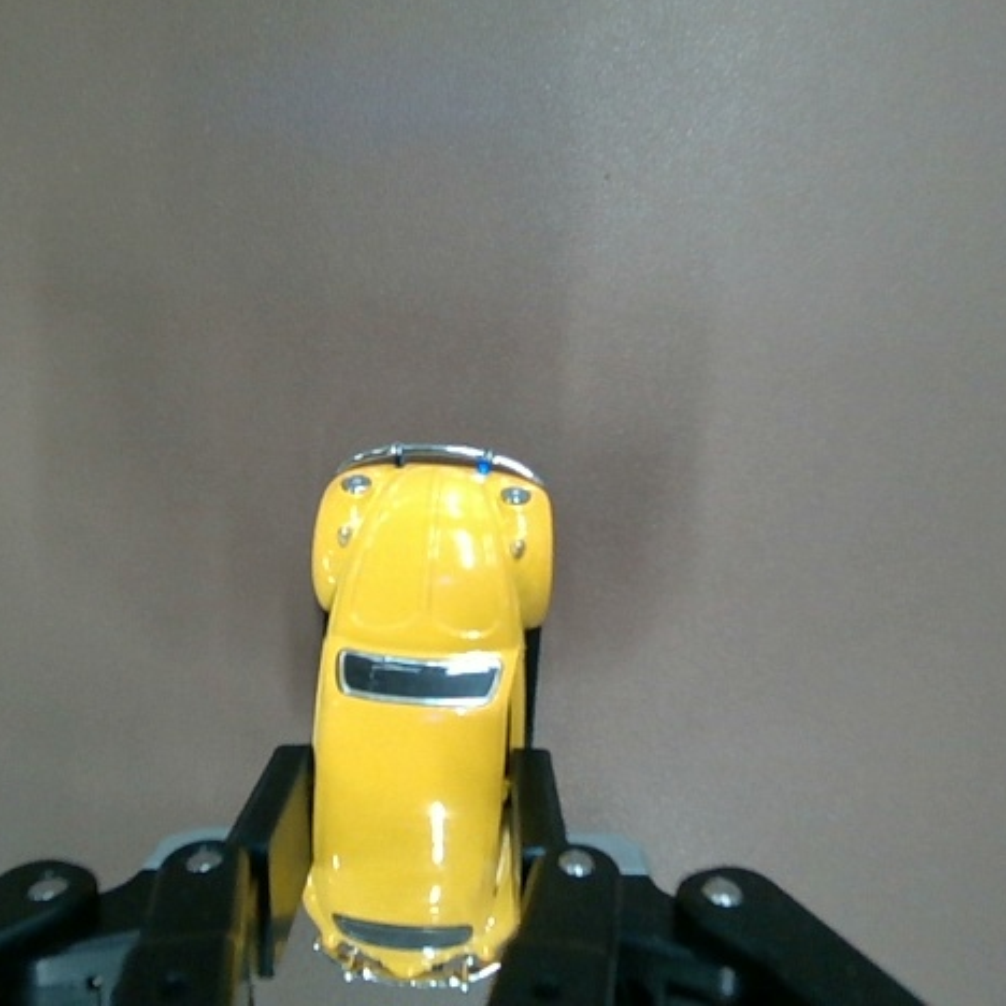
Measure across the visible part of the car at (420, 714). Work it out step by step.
True size ≈ 3.9 cm
Endpoints: (317, 712), (530, 717)
Size in pixels = sqrt((530 - 317)^2 + (717 - 712)^2) = 213 px
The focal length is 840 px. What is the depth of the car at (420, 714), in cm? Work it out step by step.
Distance = focal length * true size / size in pixels = 840 * 3.9 / 213 = 15.4 cm
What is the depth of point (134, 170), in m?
0.174
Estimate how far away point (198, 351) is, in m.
0.177
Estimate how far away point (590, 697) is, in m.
0.179
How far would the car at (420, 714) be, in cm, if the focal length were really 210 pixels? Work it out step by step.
Distance = focal length * true size / size in pixels = 210 * 3.9 / 213 = 3.8 cm
